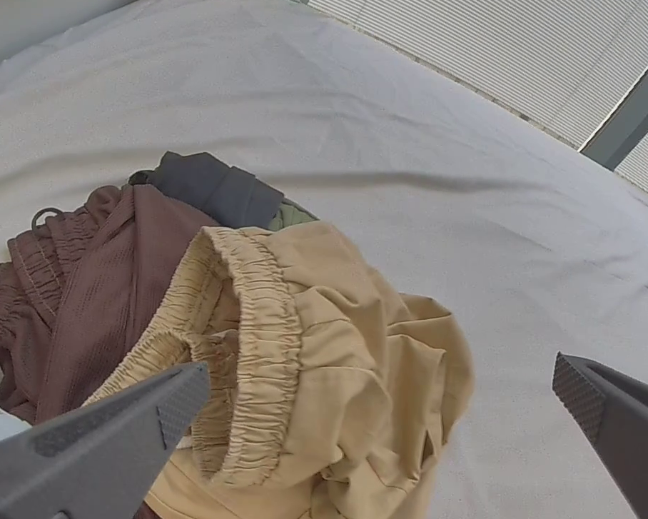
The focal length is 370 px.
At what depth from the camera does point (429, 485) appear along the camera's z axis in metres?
0.32

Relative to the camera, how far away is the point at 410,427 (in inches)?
12.27

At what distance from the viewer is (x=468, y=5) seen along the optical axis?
0.95 m

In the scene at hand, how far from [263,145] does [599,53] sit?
1294mm

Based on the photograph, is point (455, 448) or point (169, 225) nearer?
point (169, 225)

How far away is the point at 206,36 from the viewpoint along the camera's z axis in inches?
24.55

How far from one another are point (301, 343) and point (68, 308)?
0.562 feet

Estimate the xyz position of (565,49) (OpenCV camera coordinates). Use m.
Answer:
(0.852, -0.715, 0.980)

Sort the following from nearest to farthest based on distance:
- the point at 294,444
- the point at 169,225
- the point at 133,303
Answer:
the point at 294,444 < the point at 133,303 < the point at 169,225

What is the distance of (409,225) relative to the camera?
0.52 meters

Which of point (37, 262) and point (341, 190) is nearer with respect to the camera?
point (37, 262)

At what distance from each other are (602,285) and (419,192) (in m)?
0.44

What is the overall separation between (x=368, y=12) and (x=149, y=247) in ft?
3.71

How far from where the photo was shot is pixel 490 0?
0.92 m

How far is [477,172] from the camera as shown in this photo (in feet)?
2.27

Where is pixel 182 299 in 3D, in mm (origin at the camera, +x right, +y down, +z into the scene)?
(-108, 33, 280)

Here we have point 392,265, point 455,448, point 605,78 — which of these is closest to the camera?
point 455,448

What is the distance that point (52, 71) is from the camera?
417 mm

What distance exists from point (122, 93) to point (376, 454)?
1.737 ft

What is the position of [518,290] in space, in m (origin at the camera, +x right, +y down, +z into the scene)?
(0.296, 0.057, 0.525)

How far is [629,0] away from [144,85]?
1.48m

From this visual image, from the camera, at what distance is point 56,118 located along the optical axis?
382 millimetres
